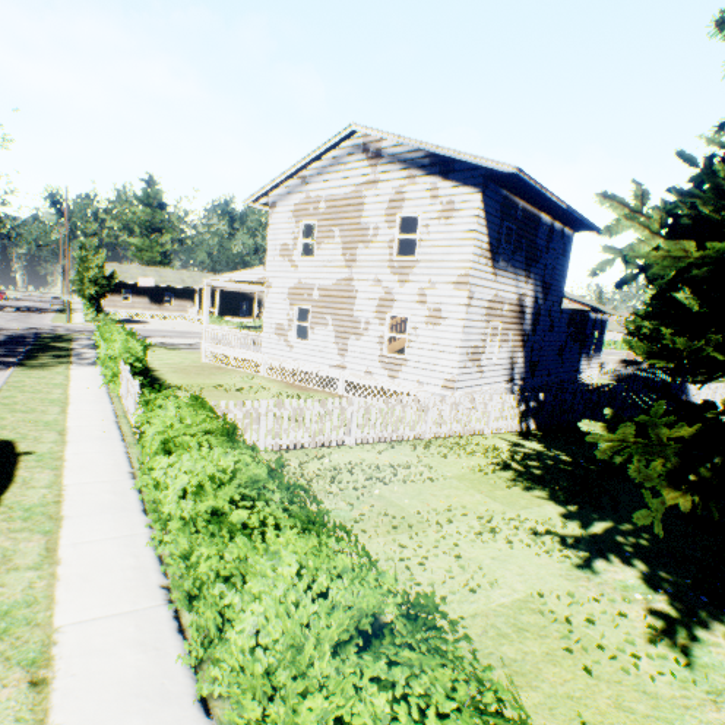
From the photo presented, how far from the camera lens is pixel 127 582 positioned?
5.29 metres

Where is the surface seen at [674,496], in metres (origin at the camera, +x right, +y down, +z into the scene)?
(3.65, 1.58, 5.59)

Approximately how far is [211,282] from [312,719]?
25.1 meters

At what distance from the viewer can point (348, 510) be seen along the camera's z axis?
818cm

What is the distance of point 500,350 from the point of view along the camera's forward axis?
18.7 meters

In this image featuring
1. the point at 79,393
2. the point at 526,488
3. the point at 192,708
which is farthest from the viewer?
the point at 79,393

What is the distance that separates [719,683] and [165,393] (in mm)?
8522

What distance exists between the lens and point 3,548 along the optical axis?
224 inches

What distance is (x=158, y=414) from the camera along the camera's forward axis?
6.63 m

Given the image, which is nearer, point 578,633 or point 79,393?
point 578,633

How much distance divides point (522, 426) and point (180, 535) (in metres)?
13.0

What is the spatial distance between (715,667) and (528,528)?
10.5ft

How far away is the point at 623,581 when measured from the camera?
22.2ft

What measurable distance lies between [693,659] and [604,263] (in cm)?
572

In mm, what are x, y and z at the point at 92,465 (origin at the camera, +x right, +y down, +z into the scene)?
(-5308, 2028, 8803)

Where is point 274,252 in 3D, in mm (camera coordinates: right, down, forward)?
(-4059, -4978, 21515)

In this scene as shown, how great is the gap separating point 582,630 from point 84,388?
16.0 m

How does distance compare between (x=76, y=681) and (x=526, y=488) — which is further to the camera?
(x=526, y=488)

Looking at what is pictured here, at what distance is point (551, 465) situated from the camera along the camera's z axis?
1215 centimetres

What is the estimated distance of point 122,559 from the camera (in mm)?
5760

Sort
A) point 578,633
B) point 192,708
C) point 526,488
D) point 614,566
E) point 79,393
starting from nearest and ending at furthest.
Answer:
point 192,708, point 578,633, point 614,566, point 526,488, point 79,393

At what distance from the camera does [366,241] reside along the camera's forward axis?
59.9 feet

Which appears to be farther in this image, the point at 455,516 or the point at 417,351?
the point at 417,351
